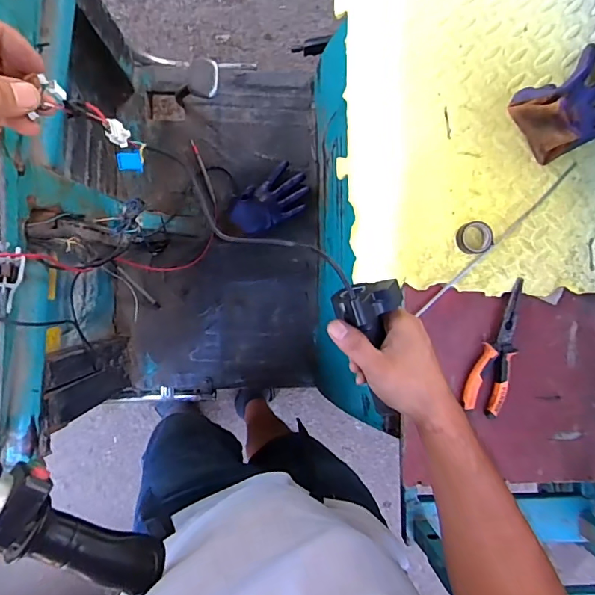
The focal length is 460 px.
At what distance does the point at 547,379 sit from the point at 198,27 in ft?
4.170

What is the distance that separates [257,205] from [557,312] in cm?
61.2

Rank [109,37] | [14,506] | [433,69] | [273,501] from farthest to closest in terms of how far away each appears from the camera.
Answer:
[109,37]
[433,69]
[273,501]
[14,506]

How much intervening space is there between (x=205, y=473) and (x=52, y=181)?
18.59 inches

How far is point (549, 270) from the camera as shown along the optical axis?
0.651 m

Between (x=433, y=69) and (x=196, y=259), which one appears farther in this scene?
(x=196, y=259)

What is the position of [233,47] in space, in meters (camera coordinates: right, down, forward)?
(-0.185, -0.723, 1.331)

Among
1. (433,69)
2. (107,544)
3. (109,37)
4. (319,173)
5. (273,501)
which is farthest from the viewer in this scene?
(319,173)

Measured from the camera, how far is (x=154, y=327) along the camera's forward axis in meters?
1.007

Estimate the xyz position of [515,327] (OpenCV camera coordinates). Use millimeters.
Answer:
(305, 41, 645)

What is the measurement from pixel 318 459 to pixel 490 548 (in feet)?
1.172

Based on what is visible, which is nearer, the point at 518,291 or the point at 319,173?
the point at 518,291

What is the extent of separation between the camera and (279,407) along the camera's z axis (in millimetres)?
1404

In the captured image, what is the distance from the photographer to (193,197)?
1.004m

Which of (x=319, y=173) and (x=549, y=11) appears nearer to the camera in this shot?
(x=549, y=11)

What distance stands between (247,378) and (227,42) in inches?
38.02

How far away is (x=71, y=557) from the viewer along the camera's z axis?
1.045 ft

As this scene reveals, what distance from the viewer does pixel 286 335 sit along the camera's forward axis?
40.87 inches

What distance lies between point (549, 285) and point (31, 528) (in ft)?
2.162

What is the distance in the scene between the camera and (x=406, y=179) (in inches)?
24.97

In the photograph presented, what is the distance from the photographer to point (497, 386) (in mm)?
647

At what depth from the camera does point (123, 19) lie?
1291mm

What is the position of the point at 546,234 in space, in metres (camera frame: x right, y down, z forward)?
(0.353, -0.090, 0.654)
